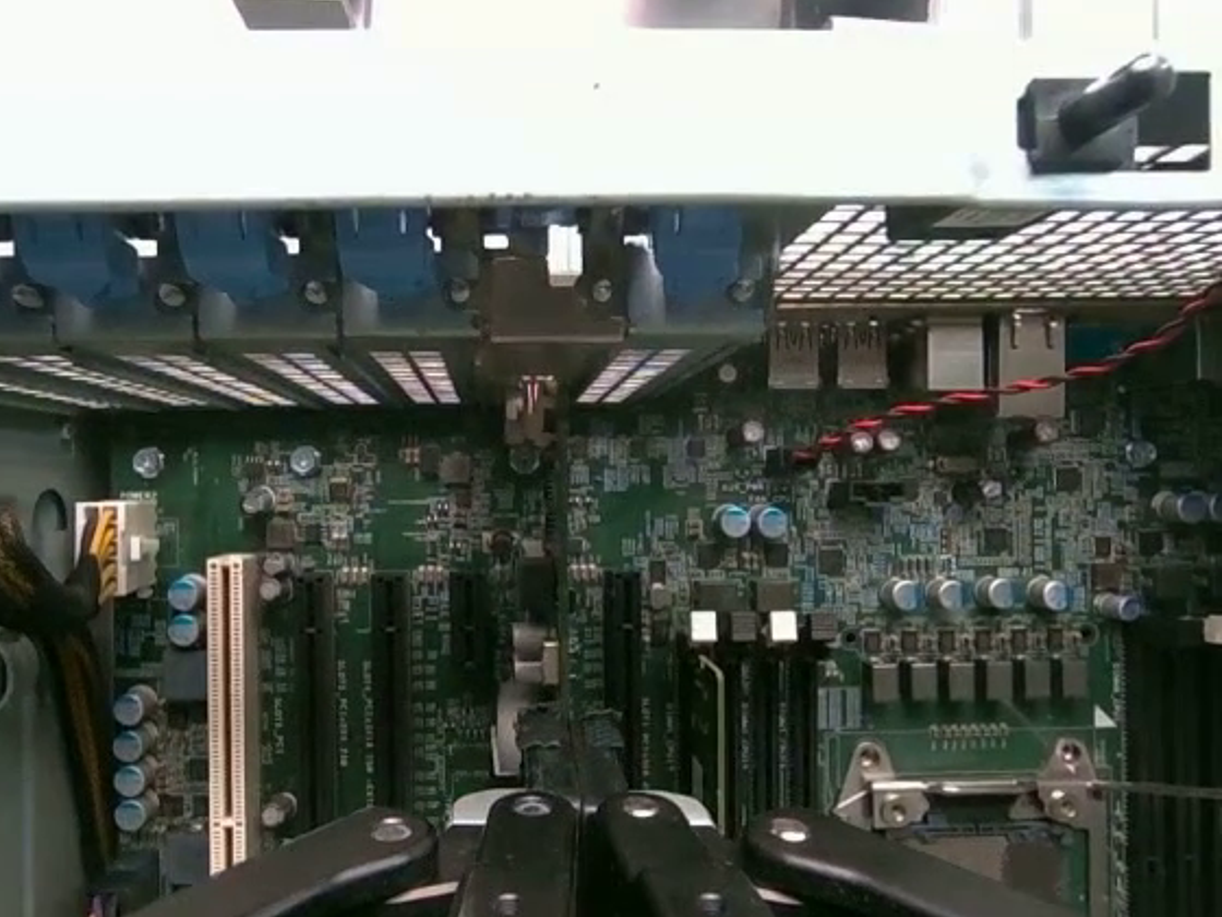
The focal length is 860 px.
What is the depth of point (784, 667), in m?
0.23
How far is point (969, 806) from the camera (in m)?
0.23
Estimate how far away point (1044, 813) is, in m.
0.23
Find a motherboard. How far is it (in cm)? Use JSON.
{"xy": [869, 632], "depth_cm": 23.2}
